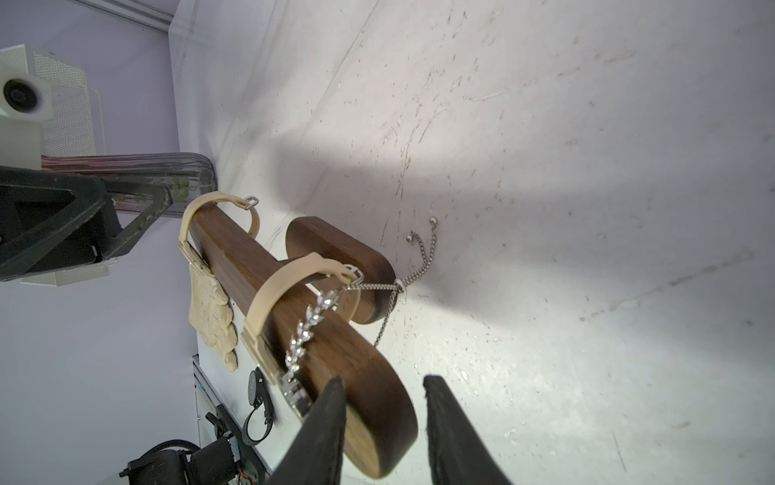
Give me the side offset to the silver jewelled watch near 301,340, measured from the fingertips.
(1) right 0.034 m
(2) left 0.034 m
2
Distance from the jaw tips to the silver jewelled watch near 301,340 along the approach axis?
(1) 0.039 m
(2) 0.019 m
2
What's the vertical misalignment between the gripper heading and the silver jewelled watch near 301,340, seen in the wrist cam?
up 0.003 m
